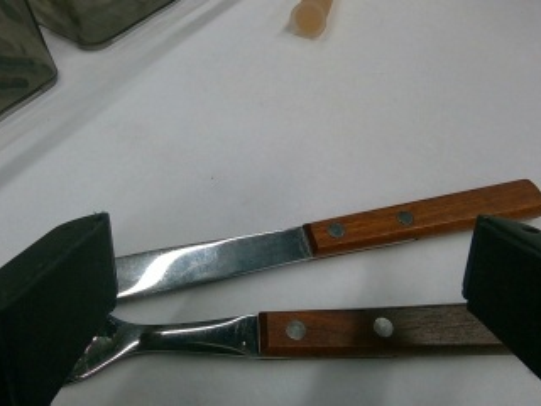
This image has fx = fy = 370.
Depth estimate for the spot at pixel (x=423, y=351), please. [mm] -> 111 millimetres
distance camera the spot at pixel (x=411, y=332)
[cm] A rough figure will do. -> 11 centimetres
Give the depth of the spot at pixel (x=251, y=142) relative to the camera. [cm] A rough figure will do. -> 16 centimetres
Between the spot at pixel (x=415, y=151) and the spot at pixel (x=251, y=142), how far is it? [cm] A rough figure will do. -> 8 centimetres
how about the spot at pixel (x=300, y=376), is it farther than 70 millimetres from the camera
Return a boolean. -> True
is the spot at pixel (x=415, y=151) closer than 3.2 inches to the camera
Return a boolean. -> False
